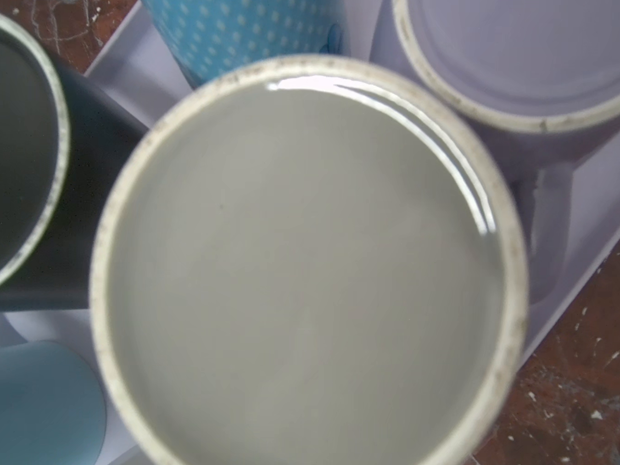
Q: If a person looks straight into the lens, is the lavender mug @ [549, 69] on their left side relative to the light blue mug @ [1, 415]?
A. no B. yes
A: B
Q: Which side of the light blue mug @ [1, 415] do I put my fingers on to slide it closer to the gripper, right or left, in the camera view?
A. left B. right
A: A
Q: If a robot cleared objects in order of distance from the camera, nearest first, would the lavender mug @ [549, 69] be cleared before the light blue mug @ [1, 415]?
A. yes B. no
A: A
Q: Suppose a haze effect is added that grows stronger toward the bottom of the picture; which of the light blue mug @ [1, 415] or the lavender mug @ [549, 69] looks hazier?
A. the lavender mug B. the light blue mug
A: B
Q: Placing a thin print of this photo face down on a lightbox and looking down through the paper, which side would the lavender mug @ [549, 69] appear on: right or left?
A. right B. left
A: B
Q: Would the lavender mug @ [549, 69] need a longer hook than the light blue mug @ [1, 415] to pull it in to the camera?
A. no B. yes
A: A
